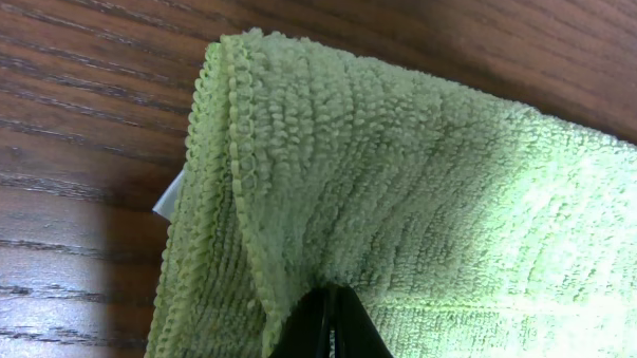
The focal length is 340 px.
The image puts point 484,345 at a depth of 11 cm.
Seen from the camera, point 49,31 lies at a depth of 7 cm.
The distance between the camera and point 243,48 comes out to 7 cm.
Out of point 51,196 and point 625,147, the one further from the camera is point 625,147.
